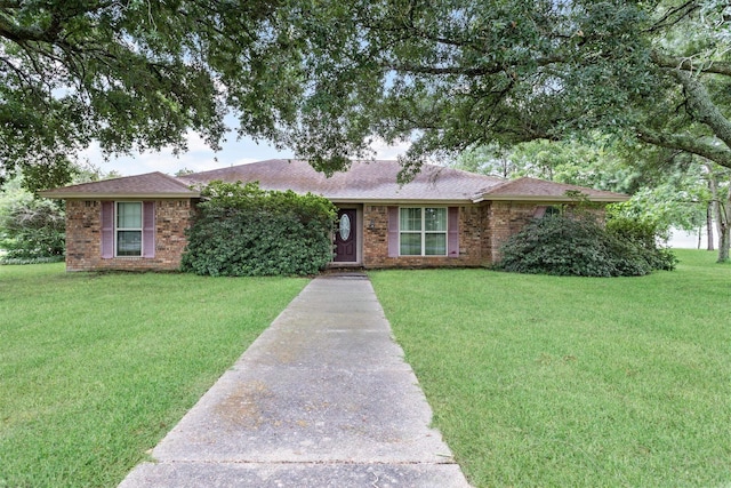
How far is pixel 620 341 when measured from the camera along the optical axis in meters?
4.55

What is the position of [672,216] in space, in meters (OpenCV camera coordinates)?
(14.45, -1.29, 18.80)

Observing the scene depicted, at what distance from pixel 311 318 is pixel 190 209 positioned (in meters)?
7.82

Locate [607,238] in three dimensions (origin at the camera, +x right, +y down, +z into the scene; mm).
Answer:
(7212, -171, 11914)

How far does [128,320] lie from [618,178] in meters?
27.7

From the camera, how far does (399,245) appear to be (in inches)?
527

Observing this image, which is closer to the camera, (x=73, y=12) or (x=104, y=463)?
(x=104, y=463)

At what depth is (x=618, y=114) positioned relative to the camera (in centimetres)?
579

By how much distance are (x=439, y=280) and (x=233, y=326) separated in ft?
19.4

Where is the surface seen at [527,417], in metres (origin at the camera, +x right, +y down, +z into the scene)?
(1.05, 1.13, 2.60)

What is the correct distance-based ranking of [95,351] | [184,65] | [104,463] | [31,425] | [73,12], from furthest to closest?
[184,65]
[73,12]
[95,351]
[31,425]
[104,463]

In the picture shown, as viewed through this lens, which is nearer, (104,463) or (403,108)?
(104,463)

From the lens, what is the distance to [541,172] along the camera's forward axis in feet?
91.9

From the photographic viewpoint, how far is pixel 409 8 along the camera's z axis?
6785 millimetres

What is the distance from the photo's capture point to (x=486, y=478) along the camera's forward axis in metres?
1.97

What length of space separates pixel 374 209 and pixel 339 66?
6610 millimetres

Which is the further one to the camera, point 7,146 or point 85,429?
point 7,146

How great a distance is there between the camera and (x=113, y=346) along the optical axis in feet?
13.7

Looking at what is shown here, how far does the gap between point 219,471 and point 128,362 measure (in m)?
2.22

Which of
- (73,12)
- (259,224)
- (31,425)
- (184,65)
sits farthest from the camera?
(259,224)

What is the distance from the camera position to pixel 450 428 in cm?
246

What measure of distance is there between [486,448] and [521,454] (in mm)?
185

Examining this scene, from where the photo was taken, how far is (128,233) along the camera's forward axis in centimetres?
1192
